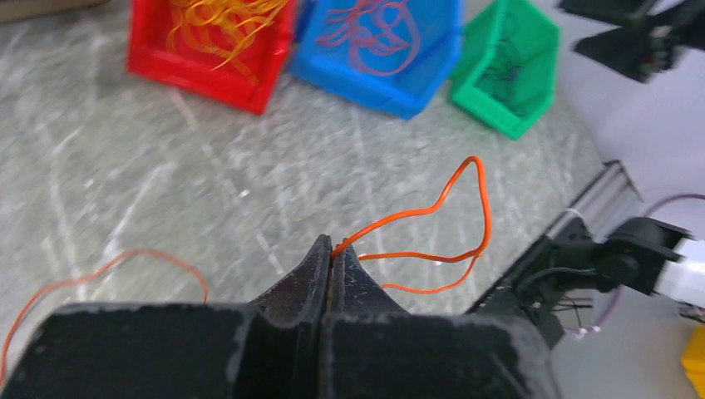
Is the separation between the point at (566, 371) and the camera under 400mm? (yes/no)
No.
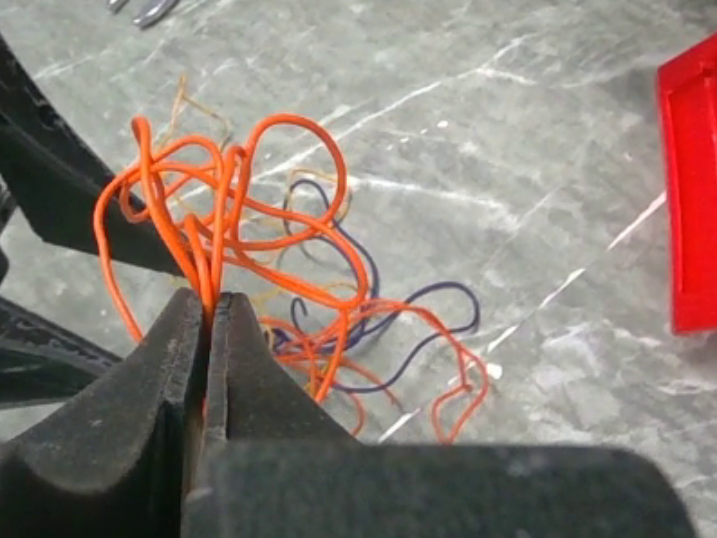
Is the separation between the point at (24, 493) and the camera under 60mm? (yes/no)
Yes.
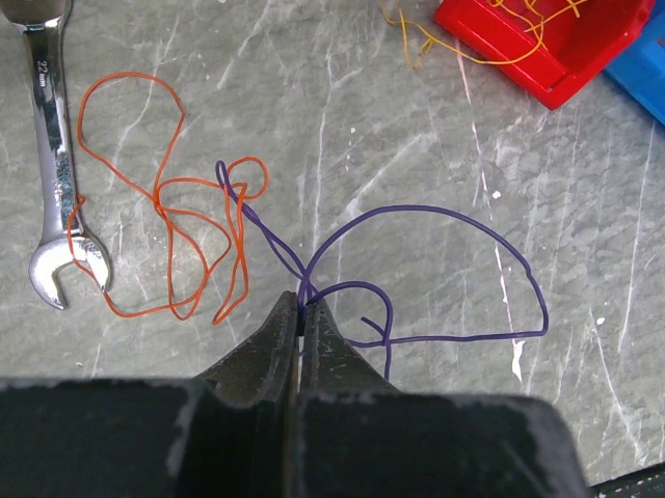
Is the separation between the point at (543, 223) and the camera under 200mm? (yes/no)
No.
